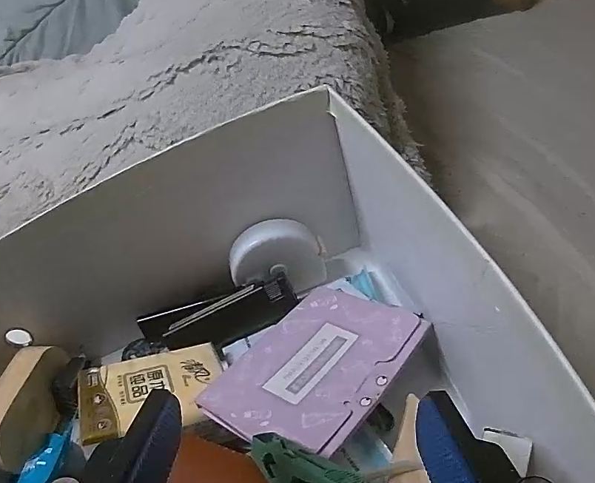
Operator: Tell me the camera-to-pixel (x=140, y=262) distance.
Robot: Approximately 23.9 centimeters.
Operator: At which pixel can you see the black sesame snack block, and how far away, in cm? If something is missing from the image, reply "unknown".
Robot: unknown
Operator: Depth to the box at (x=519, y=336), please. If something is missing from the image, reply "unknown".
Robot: It's about 11.4 centimeters away.
